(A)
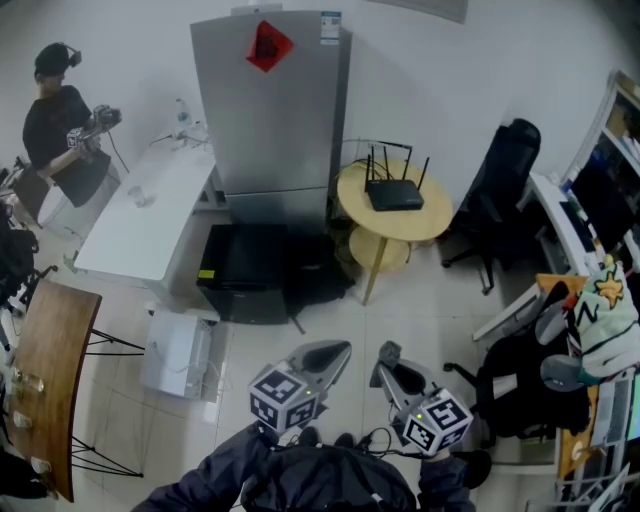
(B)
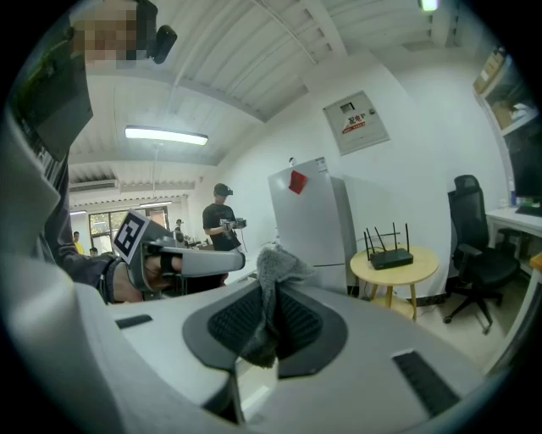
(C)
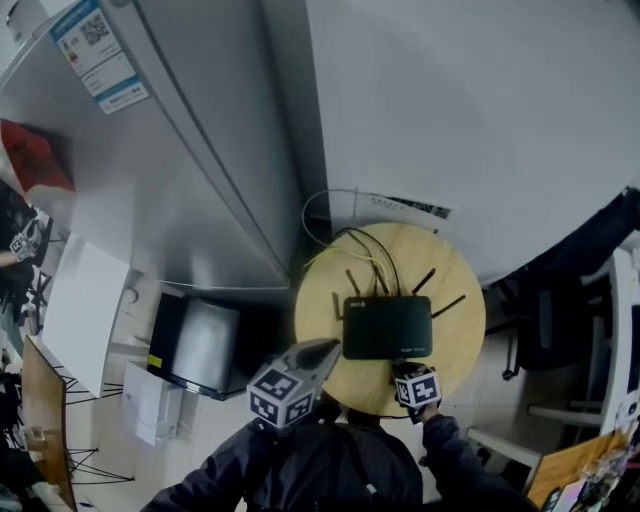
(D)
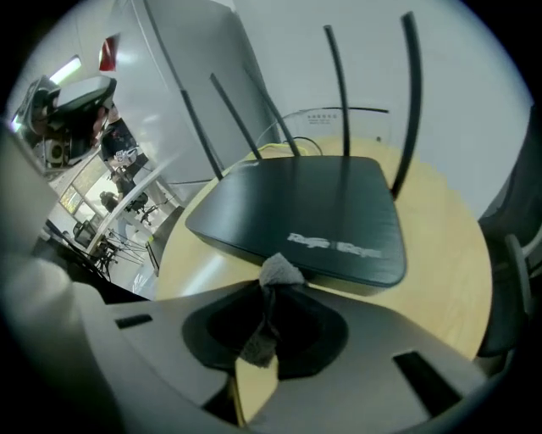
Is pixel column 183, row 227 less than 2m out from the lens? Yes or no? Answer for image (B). no
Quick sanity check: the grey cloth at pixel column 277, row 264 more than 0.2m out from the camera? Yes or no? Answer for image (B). no
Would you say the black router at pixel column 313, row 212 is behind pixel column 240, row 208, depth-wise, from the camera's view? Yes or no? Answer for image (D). no
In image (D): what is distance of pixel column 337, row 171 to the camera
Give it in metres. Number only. 0.15
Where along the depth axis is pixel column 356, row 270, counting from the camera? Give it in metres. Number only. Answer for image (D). 0.07
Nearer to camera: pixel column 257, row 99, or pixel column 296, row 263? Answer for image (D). pixel column 296, row 263
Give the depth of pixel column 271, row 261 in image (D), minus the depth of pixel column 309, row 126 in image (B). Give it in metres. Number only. -1.28
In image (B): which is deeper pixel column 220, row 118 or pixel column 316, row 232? pixel column 220, row 118
